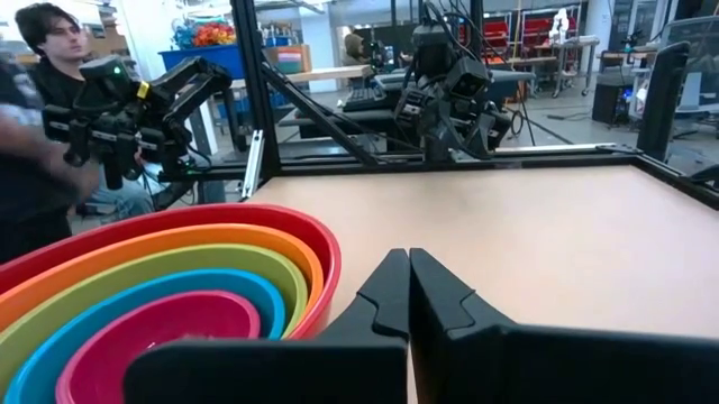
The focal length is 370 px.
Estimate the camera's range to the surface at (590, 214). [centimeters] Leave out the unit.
50
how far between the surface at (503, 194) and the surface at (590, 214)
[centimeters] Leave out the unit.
14
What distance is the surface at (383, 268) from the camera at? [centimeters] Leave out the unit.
9
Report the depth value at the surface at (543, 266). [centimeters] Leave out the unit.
40
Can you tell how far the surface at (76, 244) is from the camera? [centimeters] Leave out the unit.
31
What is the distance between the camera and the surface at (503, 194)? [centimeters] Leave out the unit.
61
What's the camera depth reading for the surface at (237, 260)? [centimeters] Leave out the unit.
33
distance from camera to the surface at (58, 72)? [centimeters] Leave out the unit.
179
